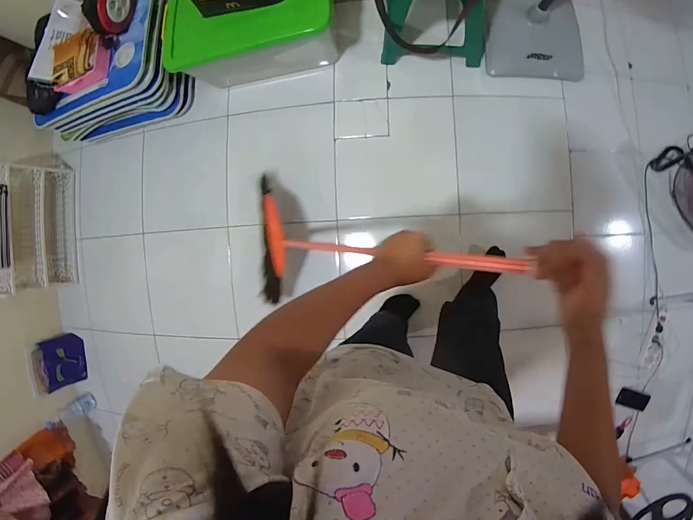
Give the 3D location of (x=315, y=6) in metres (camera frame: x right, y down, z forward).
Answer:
(-0.113, -0.672, 0.919)

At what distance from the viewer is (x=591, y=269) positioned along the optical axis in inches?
13.32

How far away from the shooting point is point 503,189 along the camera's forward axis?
3.906ft

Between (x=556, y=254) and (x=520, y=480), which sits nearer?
(x=520, y=480)

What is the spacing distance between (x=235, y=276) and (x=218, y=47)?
0.740 m

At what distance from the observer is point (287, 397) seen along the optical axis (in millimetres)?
376

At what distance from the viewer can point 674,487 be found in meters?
1.180

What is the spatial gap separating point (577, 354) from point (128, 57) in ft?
4.366

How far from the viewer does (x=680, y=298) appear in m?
1.097

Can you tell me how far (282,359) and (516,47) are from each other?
1218 millimetres

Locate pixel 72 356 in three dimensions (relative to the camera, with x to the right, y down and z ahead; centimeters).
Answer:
(-129.2, 44.5, 148.6)

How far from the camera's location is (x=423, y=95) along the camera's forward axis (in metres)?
1.212

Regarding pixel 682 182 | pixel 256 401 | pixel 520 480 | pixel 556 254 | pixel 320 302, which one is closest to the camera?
pixel 520 480

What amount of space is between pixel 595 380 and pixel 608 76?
4.177 feet

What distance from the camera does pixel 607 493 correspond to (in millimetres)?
300

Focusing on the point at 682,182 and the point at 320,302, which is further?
the point at 682,182

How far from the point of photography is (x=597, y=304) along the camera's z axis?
1.116ft

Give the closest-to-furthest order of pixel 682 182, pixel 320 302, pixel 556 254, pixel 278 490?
pixel 278 490 → pixel 556 254 → pixel 320 302 → pixel 682 182

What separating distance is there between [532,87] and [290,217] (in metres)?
0.924

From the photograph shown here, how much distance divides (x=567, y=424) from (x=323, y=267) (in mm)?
1009

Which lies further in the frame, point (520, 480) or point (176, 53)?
point (176, 53)

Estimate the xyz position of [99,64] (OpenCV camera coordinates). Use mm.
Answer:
(-800, -570, 951)

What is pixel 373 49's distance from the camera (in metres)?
1.214
